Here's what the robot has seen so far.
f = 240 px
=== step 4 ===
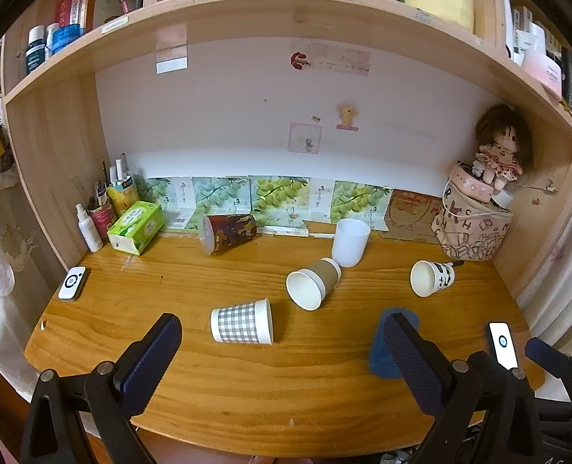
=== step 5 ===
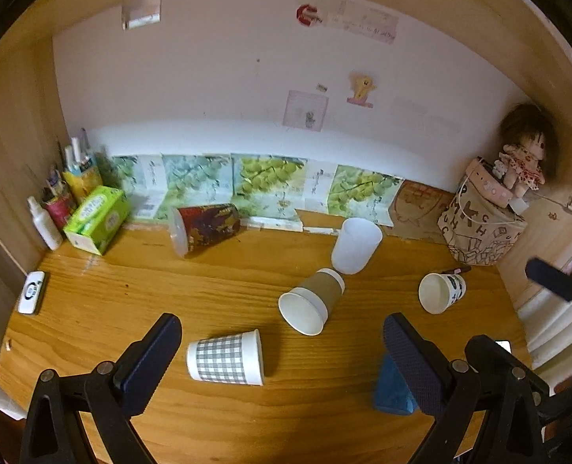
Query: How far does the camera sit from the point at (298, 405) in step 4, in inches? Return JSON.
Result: {"value_in": 10.7}
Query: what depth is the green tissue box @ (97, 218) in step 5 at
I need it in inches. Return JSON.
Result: {"value_in": 13.5}
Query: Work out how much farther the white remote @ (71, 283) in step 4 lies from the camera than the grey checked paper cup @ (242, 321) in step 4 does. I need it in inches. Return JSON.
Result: {"value_in": 2.3}
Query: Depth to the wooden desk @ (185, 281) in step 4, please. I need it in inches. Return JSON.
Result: {"value_in": 17.3}
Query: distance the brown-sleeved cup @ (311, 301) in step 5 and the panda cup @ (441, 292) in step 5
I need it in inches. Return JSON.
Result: {"value_in": 9.6}
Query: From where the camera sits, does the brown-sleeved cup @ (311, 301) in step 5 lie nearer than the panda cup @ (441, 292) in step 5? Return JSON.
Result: {"value": true}
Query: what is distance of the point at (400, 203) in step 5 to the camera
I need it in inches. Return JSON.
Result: {"value_in": 21.2}
